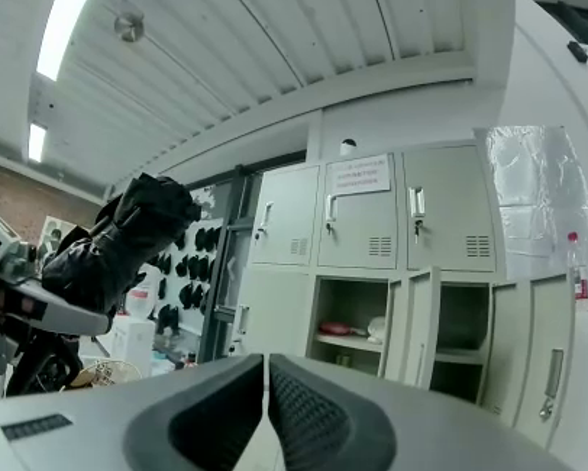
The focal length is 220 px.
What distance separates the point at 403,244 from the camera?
0.655 metres

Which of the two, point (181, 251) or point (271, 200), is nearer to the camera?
point (271, 200)

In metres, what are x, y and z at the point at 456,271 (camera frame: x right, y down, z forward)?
(0.468, 0.098, 0.560)

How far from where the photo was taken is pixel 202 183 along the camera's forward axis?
2.677 metres

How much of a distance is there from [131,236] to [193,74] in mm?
2021

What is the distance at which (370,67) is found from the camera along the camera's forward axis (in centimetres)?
139.5

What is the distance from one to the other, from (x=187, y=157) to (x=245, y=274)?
2.151 meters

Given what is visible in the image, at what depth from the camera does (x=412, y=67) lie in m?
1.234

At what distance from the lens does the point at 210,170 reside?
8.107 ft

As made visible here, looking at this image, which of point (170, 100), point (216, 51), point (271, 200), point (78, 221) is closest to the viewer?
point (271, 200)

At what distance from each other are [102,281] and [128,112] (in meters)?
2.738

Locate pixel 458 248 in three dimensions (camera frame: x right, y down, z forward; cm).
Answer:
(48.0, 3.4, 57.3)

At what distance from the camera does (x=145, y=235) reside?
0.650 ft

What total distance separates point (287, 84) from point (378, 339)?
6.249ft

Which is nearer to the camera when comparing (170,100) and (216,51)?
(216,51)

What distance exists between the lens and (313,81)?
1.609 meters

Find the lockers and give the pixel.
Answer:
[432,289]

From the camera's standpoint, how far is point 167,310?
2317 millimetres
